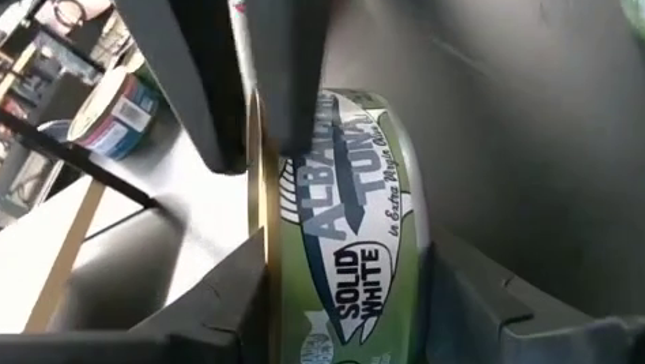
How far off is pixel (392, 146) from whoever took this picture? [mm]
It's roughly 92 millimetres from the lens.

I need to know if pixel (12, 123) is closer than 500 millimetres to the camera. (yes/no)
Yes.

Estimate depth: pixel (335, 52). [mm]
It's about 259 millimetres away.

What distance separates pixel (149, 209) from the camera? [mm]
Depth: 312 millimetres.

How far is pixel (308, 44) from me, looking through this camera? [mm]
Estimated at 77 millimetres.

Estimate the distance that separates pixel (306, 226) and pixel (392, 146). [mm]
Just about 26 millimetres.

